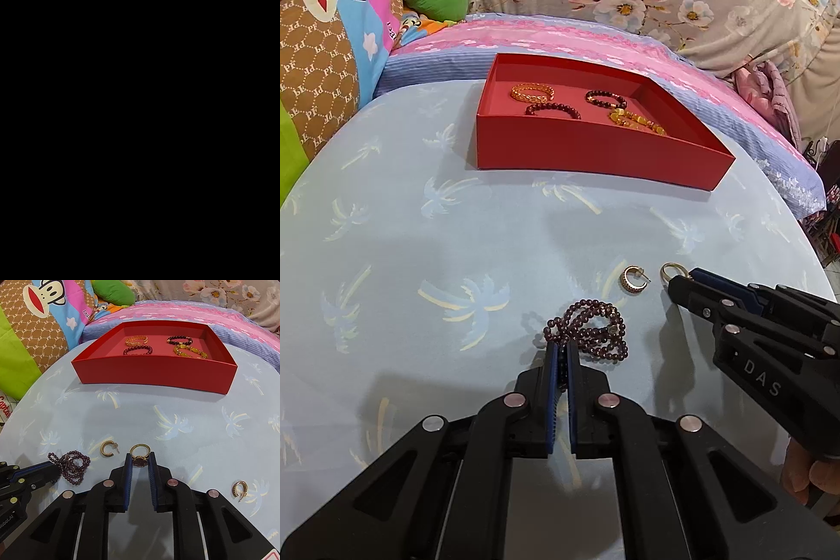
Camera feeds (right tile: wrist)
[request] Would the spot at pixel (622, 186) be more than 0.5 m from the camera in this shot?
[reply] No
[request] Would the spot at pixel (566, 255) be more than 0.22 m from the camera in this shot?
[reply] No
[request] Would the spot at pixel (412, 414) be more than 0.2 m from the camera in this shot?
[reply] No
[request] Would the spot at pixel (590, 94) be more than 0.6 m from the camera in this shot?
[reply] No
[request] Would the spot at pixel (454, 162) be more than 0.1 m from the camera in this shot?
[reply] Yes
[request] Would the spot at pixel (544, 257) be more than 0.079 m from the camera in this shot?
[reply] Yes
